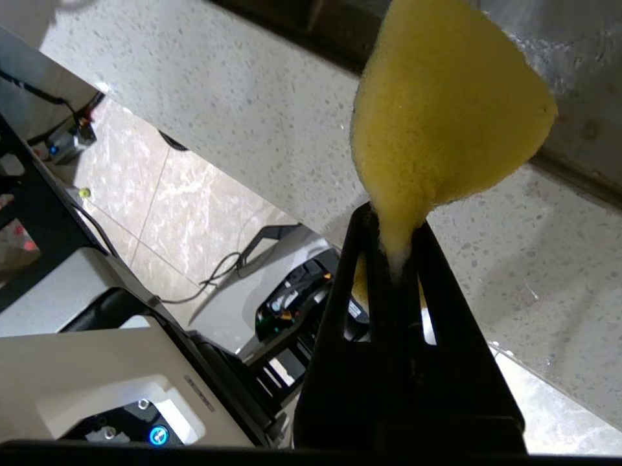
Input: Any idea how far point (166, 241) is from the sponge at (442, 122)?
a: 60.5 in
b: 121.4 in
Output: a
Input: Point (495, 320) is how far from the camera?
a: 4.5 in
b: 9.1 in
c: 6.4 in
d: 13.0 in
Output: b
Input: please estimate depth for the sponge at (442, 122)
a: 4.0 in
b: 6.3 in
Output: a
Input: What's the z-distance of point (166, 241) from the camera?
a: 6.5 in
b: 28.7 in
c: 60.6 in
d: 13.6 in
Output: c
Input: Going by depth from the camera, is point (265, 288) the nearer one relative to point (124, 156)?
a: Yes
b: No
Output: a
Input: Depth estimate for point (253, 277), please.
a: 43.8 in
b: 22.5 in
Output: a
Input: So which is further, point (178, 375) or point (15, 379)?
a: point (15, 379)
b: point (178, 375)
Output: b
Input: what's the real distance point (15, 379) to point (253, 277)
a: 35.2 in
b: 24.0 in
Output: a
